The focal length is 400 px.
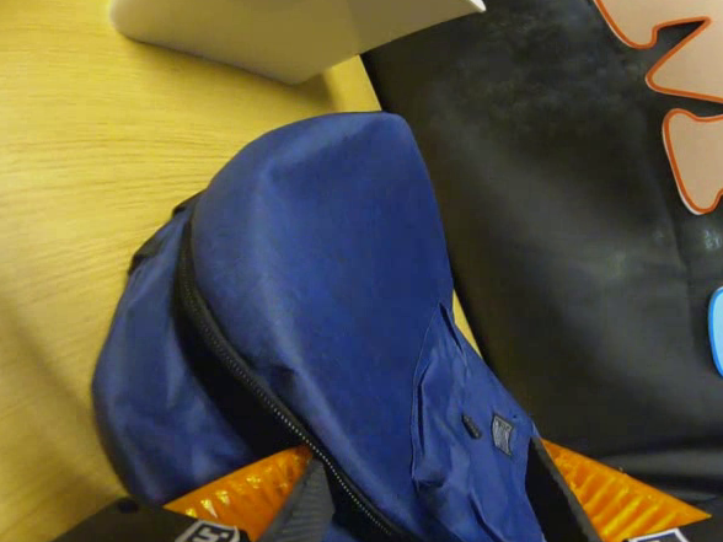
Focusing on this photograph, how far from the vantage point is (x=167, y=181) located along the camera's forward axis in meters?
0.17

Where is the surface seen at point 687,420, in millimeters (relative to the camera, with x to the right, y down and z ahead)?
(489, 272, 409)

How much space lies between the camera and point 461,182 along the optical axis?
501 mm

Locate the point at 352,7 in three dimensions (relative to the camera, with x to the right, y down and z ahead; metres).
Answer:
(-0.019, -0.196, 0.207)

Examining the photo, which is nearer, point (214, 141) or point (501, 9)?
point (214, 141)

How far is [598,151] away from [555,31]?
194 millimetres

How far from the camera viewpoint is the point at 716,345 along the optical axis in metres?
0.37

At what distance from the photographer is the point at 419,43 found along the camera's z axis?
1.548 feet

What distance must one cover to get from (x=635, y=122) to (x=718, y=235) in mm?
197

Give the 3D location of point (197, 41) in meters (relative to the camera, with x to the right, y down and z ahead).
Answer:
(-0.113, -0.158, 0.190)

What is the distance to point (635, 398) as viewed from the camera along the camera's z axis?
447 mm

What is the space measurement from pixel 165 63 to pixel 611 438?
0.74 metres

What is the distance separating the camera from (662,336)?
1.341 feet

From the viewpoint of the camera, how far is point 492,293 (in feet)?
1.69

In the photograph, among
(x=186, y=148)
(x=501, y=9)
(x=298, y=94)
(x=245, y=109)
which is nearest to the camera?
(x=186, y=148)

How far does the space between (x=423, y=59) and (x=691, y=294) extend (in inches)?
20.56

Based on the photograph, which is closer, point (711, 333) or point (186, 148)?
point (186, 148)

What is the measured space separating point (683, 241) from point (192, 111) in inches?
20.70

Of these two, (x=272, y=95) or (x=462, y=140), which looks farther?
(x=462, y=140)

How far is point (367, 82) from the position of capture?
1.670 ft

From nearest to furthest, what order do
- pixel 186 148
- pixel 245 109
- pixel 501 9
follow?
pixel 186 148 → pixel 245 109 → pixel 501 9

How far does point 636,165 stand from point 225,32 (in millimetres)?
454

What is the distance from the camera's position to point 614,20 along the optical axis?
1.025 feet
